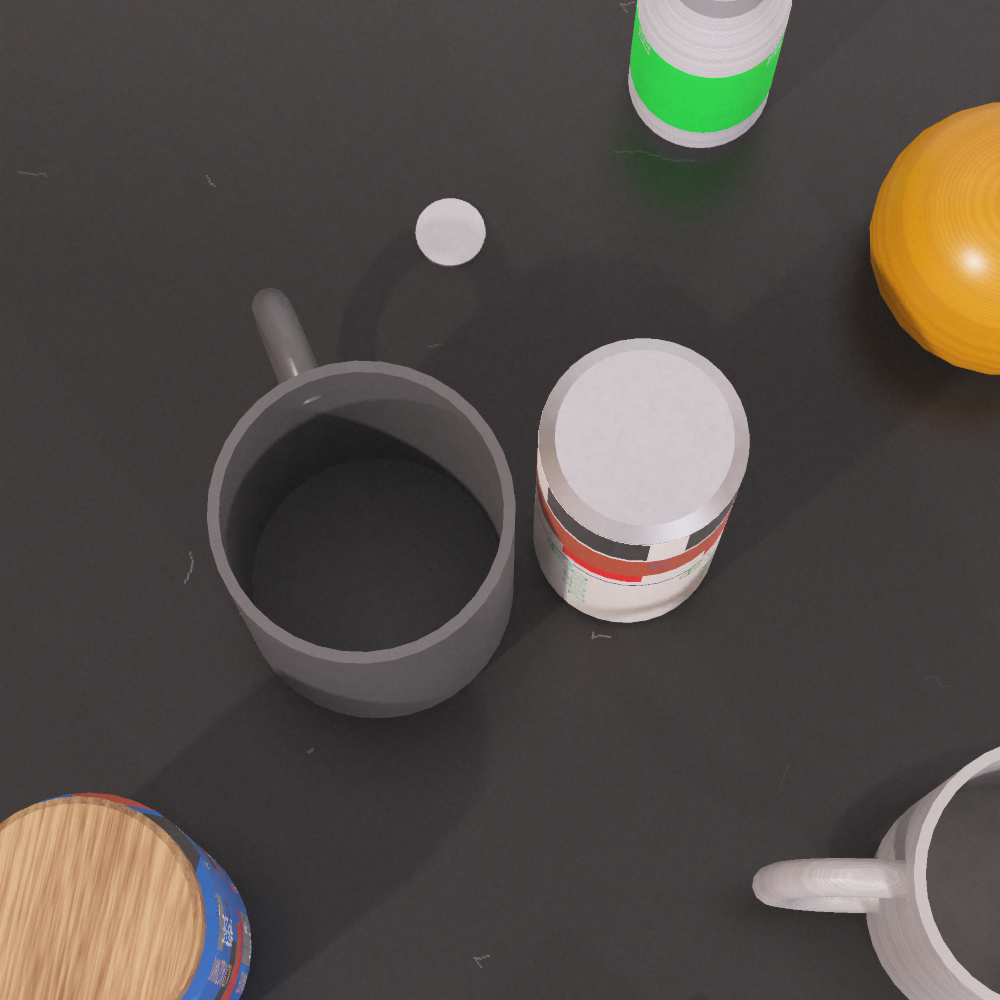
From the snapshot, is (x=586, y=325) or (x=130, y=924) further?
(x=586, y=325)

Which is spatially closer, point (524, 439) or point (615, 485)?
point (615, 485)

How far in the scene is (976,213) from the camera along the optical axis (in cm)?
84.8

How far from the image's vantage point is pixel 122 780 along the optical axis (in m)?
0.888

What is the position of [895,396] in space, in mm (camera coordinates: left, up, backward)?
(-117, 31, -910)

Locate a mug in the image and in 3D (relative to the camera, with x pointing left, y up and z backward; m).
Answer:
[363,528], at (0.040, -0.008, -0.898)

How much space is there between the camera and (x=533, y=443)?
907 mm

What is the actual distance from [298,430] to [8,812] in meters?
0.146

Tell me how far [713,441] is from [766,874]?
121 millimetres

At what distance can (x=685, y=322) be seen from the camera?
91.4cm

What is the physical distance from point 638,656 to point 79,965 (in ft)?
0.699

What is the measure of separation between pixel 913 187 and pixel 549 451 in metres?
0.156

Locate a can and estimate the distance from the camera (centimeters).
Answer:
(636, 477), 76.8 centimeters

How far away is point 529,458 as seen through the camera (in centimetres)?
90.6

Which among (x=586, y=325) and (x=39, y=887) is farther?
(x=586, y=325)

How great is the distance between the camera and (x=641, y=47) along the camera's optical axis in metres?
0.876

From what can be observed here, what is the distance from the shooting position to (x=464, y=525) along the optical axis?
35.36 inches

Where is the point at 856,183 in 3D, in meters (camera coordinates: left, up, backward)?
(-0.107, 0.095, -0.922)

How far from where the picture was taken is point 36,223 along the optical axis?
920 mm
